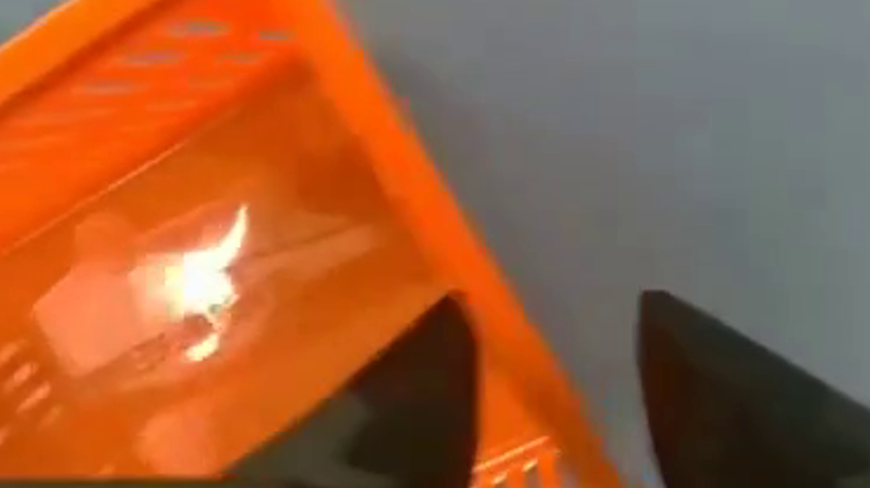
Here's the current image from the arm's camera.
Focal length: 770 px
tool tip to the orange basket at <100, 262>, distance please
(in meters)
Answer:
approx. 0.103m
